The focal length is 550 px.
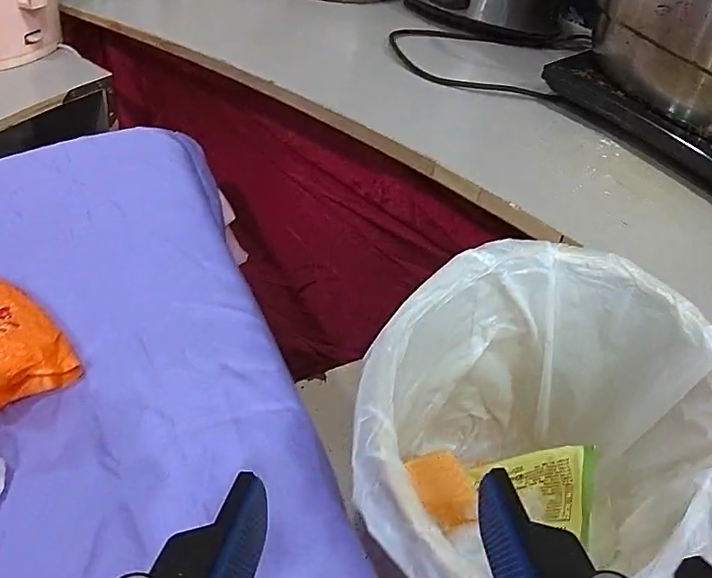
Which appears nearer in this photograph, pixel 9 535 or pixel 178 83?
pixel 9 535

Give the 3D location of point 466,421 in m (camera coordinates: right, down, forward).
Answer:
(0.097, 0.115, 0.466)

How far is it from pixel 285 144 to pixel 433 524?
19.56 inches

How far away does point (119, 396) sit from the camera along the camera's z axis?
281mm

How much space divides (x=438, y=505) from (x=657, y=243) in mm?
264

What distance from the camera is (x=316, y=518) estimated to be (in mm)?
251

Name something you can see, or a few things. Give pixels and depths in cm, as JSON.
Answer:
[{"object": "orange sponge", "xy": [441, 486], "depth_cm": 36.5}, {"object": "white bin bag", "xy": [656, 329], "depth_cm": 34.3}, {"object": "purple tabletop", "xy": [116, 258], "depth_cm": 35.8}]

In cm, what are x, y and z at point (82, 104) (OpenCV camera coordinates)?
(-35.4, -24.6, 62.8)

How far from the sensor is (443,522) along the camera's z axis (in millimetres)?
347

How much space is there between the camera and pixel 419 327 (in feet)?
1.008

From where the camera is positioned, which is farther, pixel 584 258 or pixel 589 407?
pixel 589 407

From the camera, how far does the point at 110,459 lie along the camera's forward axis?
25.3 centimetres

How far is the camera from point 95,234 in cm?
37.3

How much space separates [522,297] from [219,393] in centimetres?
20.8

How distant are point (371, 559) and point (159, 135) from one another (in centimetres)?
41.1

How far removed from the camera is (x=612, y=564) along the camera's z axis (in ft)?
1.138

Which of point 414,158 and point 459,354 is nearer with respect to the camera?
point 459,354

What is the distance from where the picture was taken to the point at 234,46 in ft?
1.863
